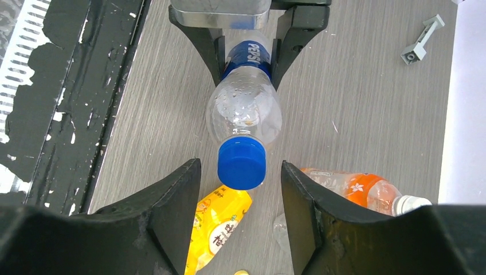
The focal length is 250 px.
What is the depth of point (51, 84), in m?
0.32
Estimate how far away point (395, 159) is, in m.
0.53
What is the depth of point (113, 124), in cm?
34.6
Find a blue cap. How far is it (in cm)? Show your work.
Pixel: (242, 160)
Edges: (241, 136), (241, 189)
Size in the image = 189 - 136 = 53 px
True size ≈ 3.3 cm
Depth = focal length × true size / size in the image = 250 × 3.3 / 53 = 15.6 cm
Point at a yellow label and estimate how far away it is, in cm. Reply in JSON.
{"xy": [222, 209], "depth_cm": 34.0}
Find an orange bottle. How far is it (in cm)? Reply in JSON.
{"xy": [365, 188], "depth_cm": 27.8}
